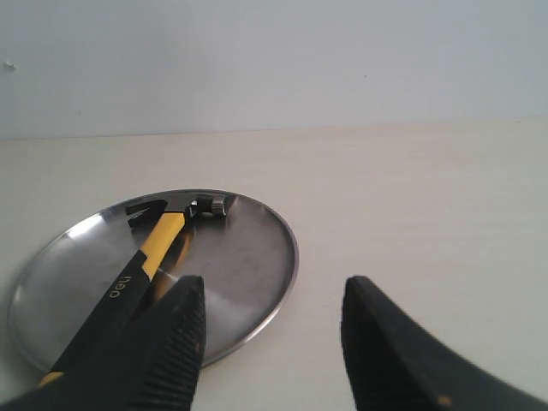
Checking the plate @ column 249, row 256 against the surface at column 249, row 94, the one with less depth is the plate @ column 249, row 256.
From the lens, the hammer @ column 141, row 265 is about 353mm away.
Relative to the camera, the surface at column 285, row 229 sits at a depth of 434mm.
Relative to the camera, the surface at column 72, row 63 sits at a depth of 649mm.
